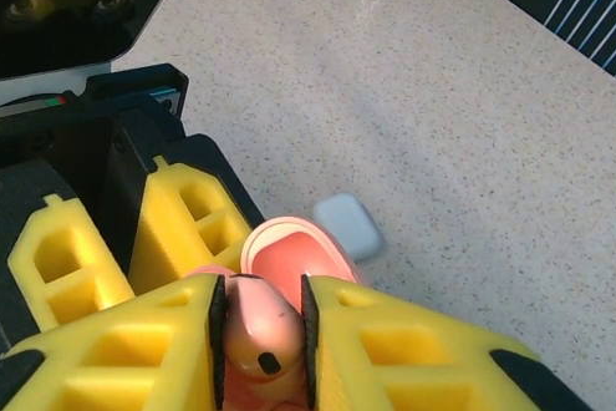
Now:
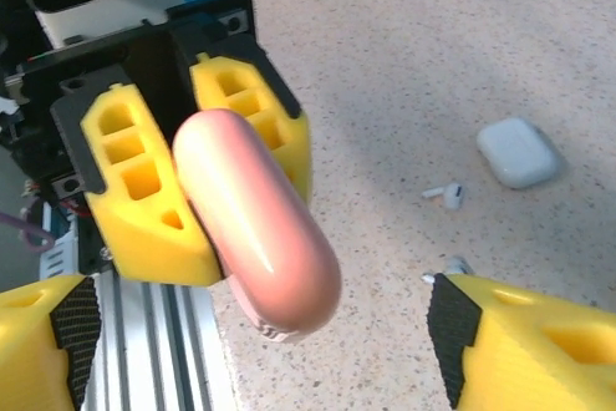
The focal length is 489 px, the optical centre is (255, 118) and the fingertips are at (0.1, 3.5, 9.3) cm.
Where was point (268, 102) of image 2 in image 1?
[239, 232]
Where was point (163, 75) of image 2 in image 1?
[79, 163]
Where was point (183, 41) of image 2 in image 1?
[132, 136]
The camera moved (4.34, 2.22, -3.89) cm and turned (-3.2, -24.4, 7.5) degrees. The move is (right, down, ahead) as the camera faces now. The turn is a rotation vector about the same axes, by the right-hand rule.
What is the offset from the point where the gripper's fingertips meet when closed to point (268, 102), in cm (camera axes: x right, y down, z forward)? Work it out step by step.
Same point in image 1: (239, 232)
Lens distortion: small
Without the rotation = (239, 232) rotated by (3.2, 24.4, -7.5) degrees = (471, 199)
Disparity in x = 471 - 268 = 203 px
Pixels from centre = 471 - 255 = 216 px
Depth = (focal length * move right - pixels from centre * move ahead) / disparity = (489 * 4.34 - 216 * (-3.89)) / 203 = (2122.26 - (-840.24)) / 203 = 2962.5 / 203 = 14.6 cm
Right of the camera = (x - centre x) * depth / focal length = (268 - 255) * 14.6 / 489 = 0.4 cm
Down from the camera = (y - centre y) * depth / focal length = (102 - 118) * 14.6 / 489 = -0.5 cm
From the fingertips = (right, down, depth) - fingertips = (0.4, -0.5, 14.6) - (0.1, 3.5, 9.3) = (0.3, -4.0, 5.3) cm
Would the fingertips close on that exact spot? no
